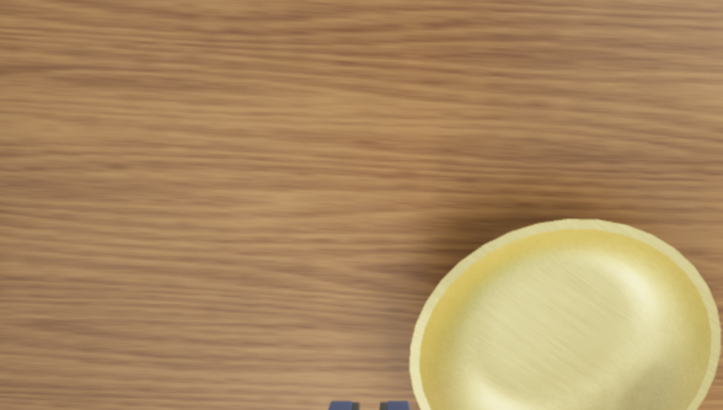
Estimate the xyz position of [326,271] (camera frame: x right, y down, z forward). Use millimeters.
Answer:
(-12, 23, 227)

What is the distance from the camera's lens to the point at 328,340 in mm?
237

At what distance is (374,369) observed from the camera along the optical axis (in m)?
0.24

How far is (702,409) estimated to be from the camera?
238 millimetres

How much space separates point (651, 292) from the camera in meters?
0.21

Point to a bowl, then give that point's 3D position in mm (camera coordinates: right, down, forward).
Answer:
(564, 350), at (71, 51, 228)

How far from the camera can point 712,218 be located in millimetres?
211

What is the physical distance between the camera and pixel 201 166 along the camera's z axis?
217 millimetres

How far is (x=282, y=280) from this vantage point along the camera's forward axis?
230 millimetres

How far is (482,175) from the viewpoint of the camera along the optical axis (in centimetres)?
21.1
